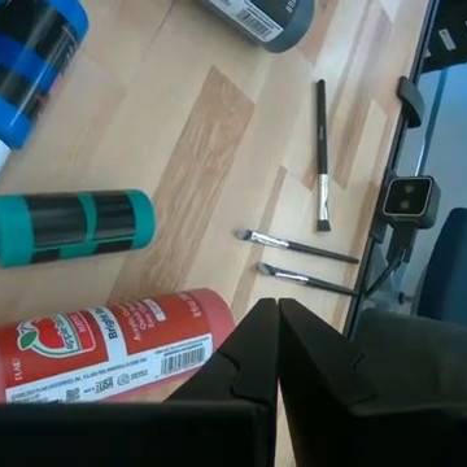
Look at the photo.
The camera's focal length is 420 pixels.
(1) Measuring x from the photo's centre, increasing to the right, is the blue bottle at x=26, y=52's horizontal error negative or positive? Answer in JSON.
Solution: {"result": "negative"}
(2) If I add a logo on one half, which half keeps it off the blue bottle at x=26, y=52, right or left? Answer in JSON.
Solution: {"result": "right"}
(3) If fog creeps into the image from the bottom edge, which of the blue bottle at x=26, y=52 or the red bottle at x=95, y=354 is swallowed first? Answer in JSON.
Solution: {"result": "the red bottle"}
